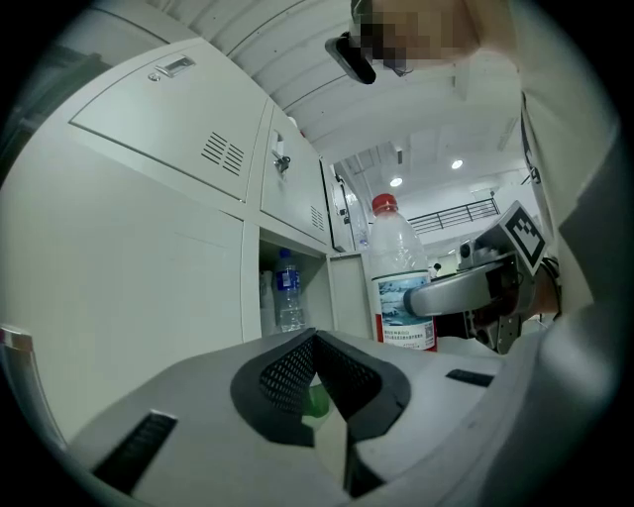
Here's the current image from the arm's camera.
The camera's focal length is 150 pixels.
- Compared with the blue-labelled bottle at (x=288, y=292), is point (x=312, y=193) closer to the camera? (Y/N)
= N
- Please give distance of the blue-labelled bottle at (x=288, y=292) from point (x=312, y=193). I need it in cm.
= 29.8
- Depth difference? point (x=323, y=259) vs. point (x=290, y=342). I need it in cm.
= 36.8
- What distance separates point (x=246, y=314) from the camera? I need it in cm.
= 17.3
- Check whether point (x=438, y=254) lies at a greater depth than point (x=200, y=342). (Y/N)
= Y
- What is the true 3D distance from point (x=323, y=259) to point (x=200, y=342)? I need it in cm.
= 37.1
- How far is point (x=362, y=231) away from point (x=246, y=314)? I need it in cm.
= 88.3
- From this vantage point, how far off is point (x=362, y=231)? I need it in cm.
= 93.7
